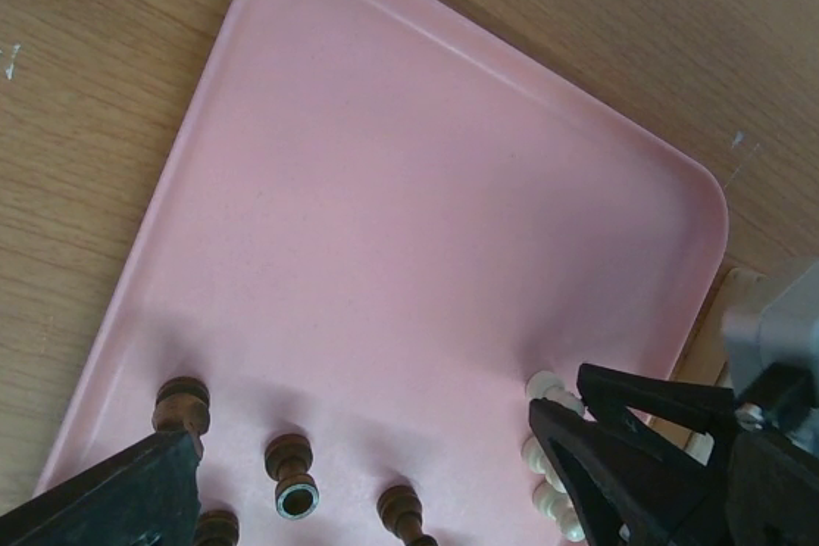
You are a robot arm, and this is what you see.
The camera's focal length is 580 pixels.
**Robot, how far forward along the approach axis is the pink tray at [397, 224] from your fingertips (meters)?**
0.126 meters

